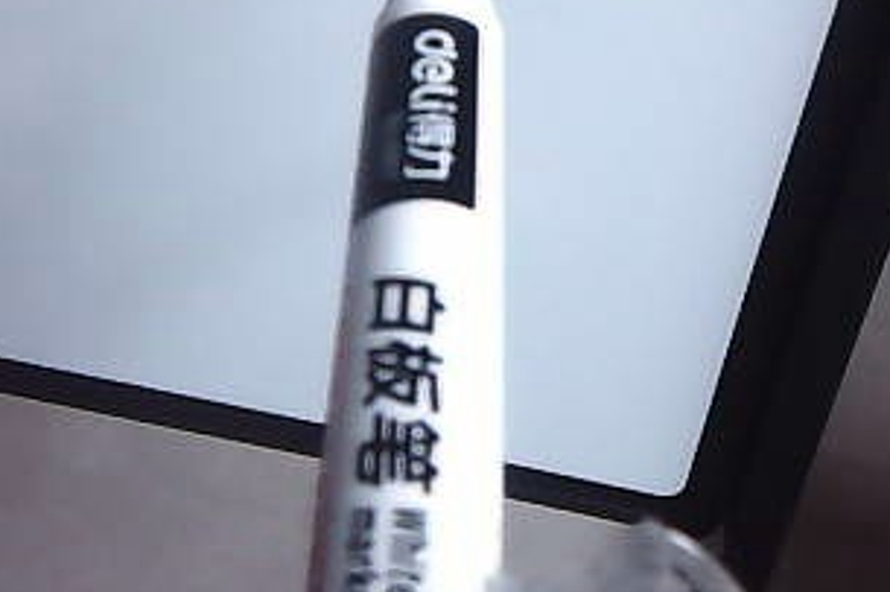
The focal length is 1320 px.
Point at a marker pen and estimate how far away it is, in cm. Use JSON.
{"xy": [407, 526], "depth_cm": 9.5}
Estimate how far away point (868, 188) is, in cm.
41.5
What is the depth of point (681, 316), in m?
0.464
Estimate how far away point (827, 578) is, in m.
1.414
